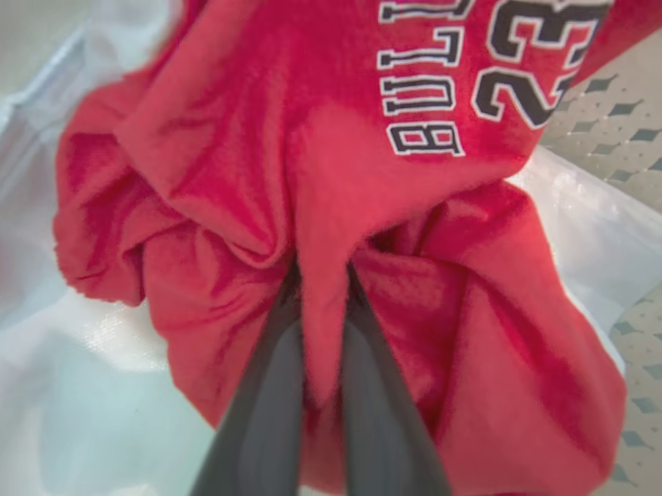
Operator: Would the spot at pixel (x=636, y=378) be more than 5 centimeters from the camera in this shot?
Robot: yes
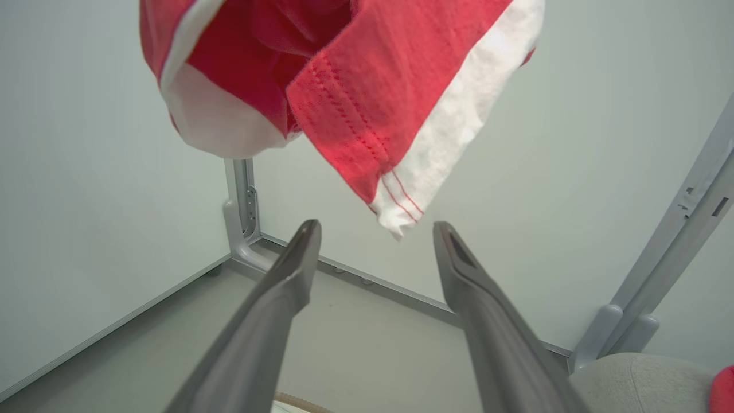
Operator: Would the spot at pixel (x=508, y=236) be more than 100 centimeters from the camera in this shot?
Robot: no
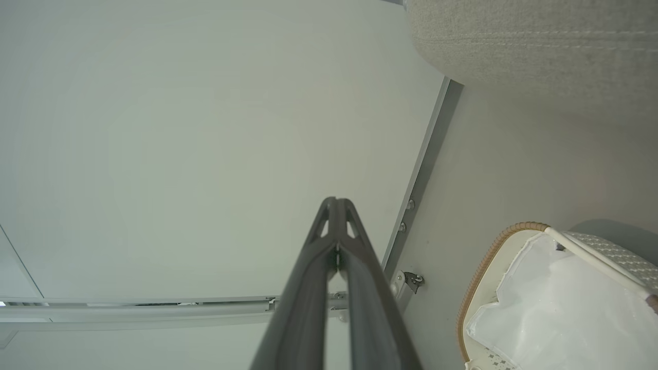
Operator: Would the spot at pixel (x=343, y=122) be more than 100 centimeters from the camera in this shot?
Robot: no
